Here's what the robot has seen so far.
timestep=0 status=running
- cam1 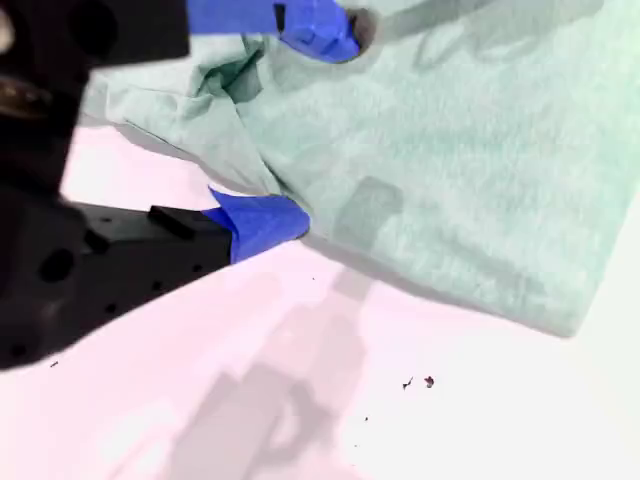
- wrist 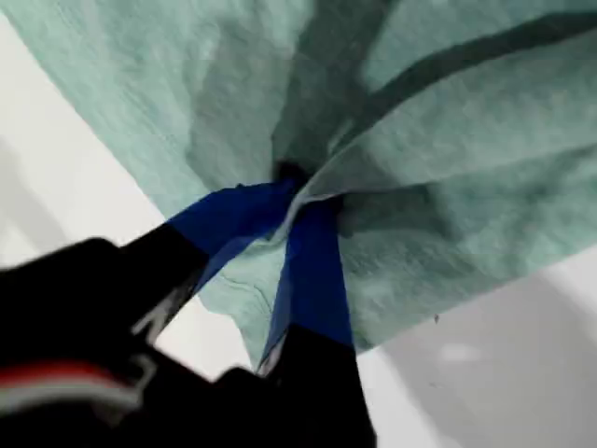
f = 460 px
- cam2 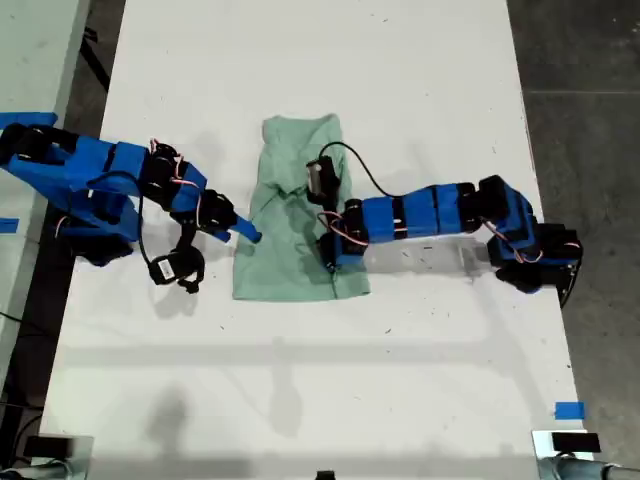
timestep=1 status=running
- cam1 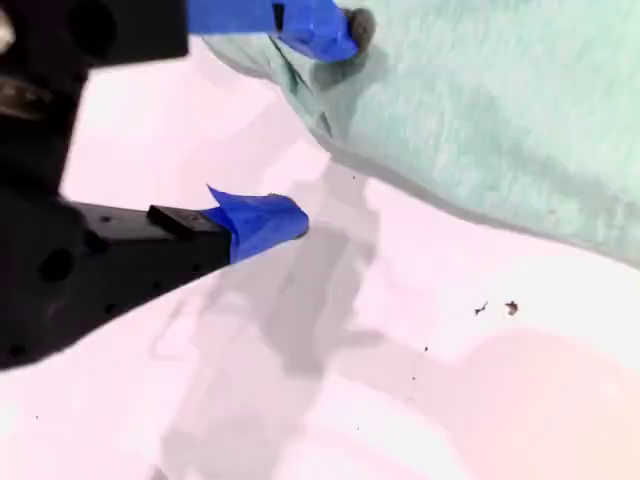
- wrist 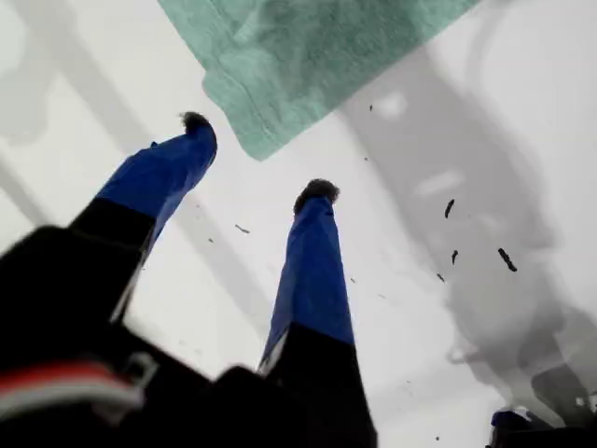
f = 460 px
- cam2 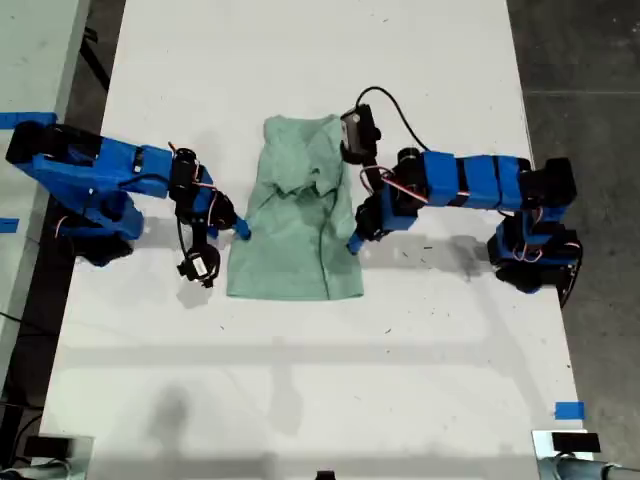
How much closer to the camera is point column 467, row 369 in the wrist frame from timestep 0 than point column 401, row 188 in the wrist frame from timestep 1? 8.1 cm
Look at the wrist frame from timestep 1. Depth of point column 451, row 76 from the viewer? 19.7 cm
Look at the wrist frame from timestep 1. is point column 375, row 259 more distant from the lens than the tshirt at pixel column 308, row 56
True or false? true
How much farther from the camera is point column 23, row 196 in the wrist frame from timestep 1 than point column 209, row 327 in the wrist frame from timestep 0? 16.4 cm
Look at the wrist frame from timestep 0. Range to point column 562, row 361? 13.4 cm
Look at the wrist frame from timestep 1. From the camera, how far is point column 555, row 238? 21.4 cm
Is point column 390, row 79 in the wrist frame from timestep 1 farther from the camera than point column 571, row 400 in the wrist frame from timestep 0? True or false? true
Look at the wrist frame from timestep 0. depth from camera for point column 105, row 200 19.7 cm
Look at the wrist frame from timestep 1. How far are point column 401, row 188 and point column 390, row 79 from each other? 5.5 cm
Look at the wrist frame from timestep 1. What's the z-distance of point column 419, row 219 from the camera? 24.1 cm
